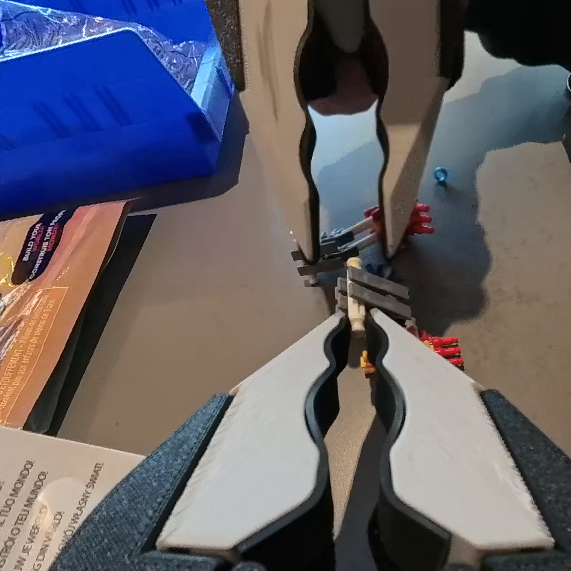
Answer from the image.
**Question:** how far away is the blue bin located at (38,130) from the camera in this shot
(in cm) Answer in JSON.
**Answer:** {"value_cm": 34.1}

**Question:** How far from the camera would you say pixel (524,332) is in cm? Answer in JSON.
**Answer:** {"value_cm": 18.6}

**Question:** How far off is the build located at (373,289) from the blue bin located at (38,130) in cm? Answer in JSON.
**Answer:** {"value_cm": 29.1}

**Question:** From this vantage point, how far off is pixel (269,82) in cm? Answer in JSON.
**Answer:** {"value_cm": 16.4}

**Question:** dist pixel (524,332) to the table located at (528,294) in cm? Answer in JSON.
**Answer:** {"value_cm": 2.5}

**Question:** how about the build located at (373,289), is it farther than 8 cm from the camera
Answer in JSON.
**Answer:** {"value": true}

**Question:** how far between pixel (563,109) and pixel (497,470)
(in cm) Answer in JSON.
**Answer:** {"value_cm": 31.6}

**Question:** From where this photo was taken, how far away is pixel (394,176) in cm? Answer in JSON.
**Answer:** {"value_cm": 15.2}

